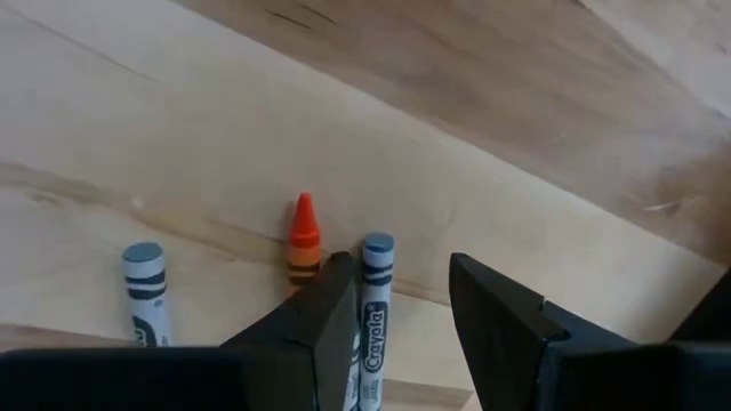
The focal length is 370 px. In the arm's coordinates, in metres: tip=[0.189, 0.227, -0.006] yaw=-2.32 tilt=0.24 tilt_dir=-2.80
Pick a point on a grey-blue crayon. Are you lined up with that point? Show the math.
Grey-blue crayon: at (375, 290)
Spot straight below the gripper: (403, 257)
Error right in the picture ≈ -0.009 m
Error up in the picture ≈ -0.006 m
Picture right, in the arm's axes = (cos(yaw), sin(yaw)) = (cos(-2.32), sin(-2.32)) = (-0.681, -0.732)
Picture up, in the arm's axes = (-sin(yaw), cos(yaw)) = (0.732, -0.681)
Move = error right × picture right + error up × picture up = -0.009 × (-0.681, -0.732) + (-0.006) × (0.732, -0.681) = (0.002, 0.011) m
Goal = tip + move = (0.189, 0.227) + (0.002, 0.011) = (0.191, 0.238) m
Length of the move = √(0.002² + 0.011²) = 0.011 m
Lined up (within 0.02 m)? 0.011 < 0.02, so yes
